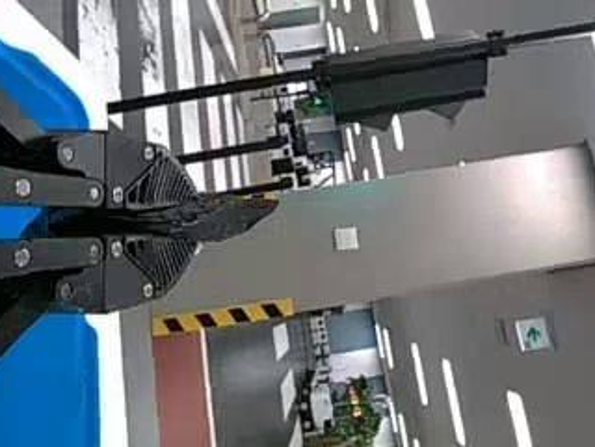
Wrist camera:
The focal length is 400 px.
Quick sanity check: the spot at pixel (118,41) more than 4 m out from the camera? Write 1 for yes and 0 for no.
0
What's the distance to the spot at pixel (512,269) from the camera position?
2.13 m
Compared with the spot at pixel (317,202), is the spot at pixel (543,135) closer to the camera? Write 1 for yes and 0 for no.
0
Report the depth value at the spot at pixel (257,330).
4.58 m
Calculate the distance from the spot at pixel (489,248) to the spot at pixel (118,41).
2.50 m
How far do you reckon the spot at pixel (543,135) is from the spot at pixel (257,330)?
3.40 m
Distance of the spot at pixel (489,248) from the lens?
2.16 m
